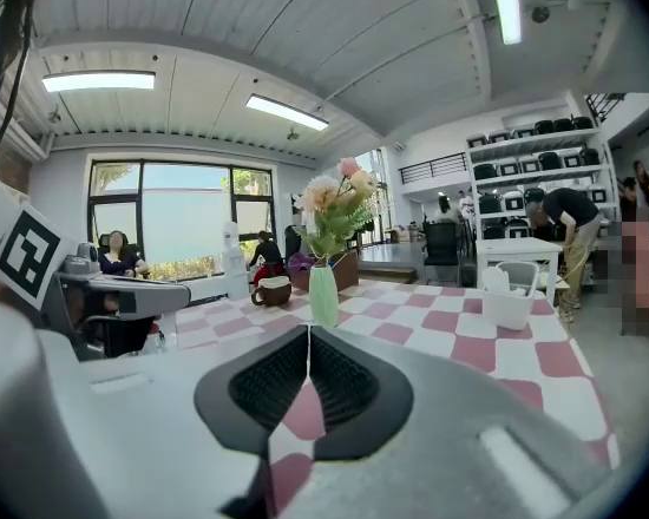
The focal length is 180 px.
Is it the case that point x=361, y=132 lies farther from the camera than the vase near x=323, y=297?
yes
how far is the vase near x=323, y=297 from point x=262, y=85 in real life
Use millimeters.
2553 mm
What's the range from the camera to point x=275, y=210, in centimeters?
369.1 cm
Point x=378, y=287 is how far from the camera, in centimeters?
56.6 cm
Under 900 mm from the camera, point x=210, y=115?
no
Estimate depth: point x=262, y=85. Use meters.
1.481 m
